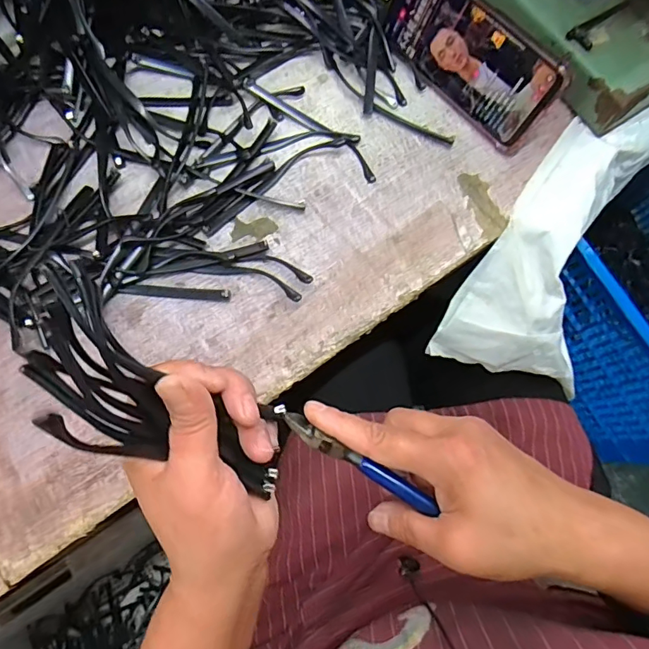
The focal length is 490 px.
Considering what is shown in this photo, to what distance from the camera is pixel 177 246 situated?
38.4cm

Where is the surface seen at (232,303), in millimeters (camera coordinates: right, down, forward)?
(-71, -17, 378)

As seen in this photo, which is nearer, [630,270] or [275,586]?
[275,586]

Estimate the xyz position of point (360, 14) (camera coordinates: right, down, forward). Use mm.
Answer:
(33, -288, 448)

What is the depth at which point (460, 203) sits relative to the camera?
412mm

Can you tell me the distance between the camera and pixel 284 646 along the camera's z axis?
37.1cm

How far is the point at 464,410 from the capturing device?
1.639 feet

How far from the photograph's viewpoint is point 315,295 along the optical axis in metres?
0.38

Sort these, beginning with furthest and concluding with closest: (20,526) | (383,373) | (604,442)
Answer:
(604,442), (383,373), (20,526)

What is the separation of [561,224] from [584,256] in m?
0.43

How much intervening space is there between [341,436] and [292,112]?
289 mm

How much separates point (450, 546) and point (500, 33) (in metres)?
0.36

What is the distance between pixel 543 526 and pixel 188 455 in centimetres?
16.5

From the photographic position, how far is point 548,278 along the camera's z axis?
1.399 ft

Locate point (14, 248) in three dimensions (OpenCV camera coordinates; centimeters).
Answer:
(-24.1, -5.9, 37.5)

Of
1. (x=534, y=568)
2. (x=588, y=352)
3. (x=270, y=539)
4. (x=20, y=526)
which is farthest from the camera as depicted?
(x=588, y=352)

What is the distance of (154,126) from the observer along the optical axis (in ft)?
1.31

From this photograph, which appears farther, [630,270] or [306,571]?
[630,270]

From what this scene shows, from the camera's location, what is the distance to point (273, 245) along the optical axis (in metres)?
0.39

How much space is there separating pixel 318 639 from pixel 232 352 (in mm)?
220

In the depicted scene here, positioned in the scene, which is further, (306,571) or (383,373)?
(383,373)

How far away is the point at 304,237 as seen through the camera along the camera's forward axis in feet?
1.30

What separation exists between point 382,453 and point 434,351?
22.5 cm
